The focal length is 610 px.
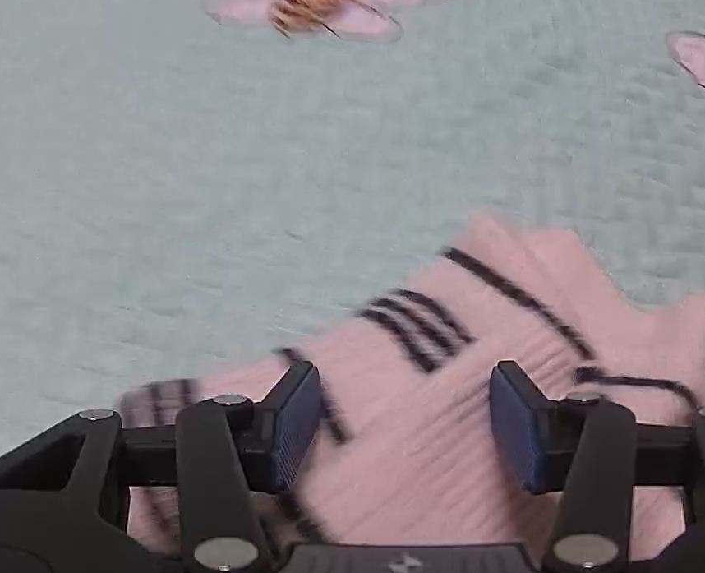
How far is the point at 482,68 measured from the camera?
0.336m

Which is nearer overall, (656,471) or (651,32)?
(656,471)

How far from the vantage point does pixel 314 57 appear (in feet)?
1.100

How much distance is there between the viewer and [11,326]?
257mm

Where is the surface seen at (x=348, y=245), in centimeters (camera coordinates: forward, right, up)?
(28.2, -0.2, 1.9)

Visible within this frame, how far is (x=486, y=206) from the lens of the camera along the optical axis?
0.294m

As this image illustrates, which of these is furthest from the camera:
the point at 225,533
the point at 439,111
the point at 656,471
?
the point at 439,111

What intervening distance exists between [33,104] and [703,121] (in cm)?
41.1

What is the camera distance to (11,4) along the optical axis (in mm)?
356

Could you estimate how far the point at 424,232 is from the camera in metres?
0.287

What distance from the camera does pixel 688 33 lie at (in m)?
0.363

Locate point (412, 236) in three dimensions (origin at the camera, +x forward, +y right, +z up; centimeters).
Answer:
(28.5, 2.8, 2.3)

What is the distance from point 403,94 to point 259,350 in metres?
0.162

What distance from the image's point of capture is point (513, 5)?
1.196ft

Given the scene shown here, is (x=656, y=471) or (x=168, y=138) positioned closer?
(x=656, y=471)

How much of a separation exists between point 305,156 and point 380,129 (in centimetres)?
4.3

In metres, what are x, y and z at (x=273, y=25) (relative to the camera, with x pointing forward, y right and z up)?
(0.347, -0.051, 0.158)

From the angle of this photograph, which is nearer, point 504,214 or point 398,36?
point 504,214

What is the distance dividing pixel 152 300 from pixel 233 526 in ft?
0.698

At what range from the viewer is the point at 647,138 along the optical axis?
1.044 ft

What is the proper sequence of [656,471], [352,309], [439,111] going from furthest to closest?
[439,111], [352,309], [656,471]

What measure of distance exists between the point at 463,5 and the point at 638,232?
18.7 centimetres

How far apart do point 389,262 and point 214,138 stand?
11.4 cm
